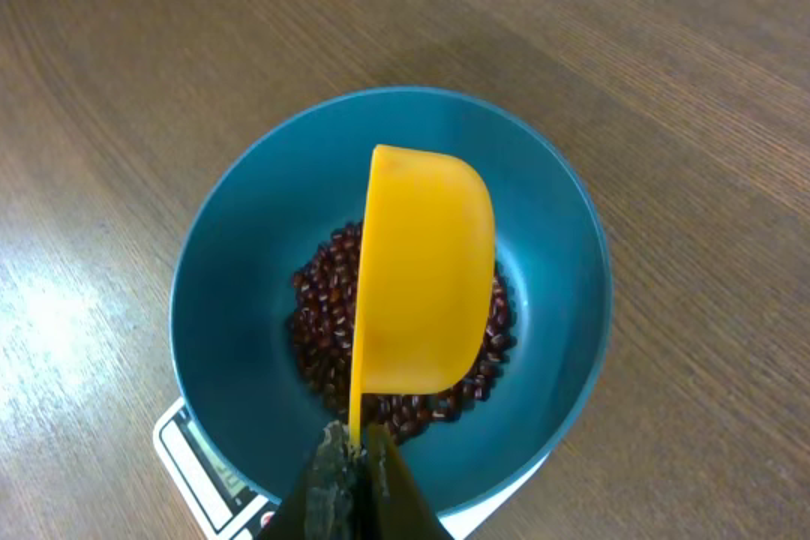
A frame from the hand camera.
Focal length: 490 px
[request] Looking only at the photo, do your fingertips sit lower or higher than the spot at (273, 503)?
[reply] Higher
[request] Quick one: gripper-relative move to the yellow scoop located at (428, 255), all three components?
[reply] Right by 14 mm, up by 31 mm, forward by 23 mm
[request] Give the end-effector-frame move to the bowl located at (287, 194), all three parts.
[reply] Left by 38 mm, up by 5 mm, forward by 161 mm
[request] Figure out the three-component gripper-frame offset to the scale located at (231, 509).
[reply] Left by 69 mm, down by 150 mm, forward by 107 mm
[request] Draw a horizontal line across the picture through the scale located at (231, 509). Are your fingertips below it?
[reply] No
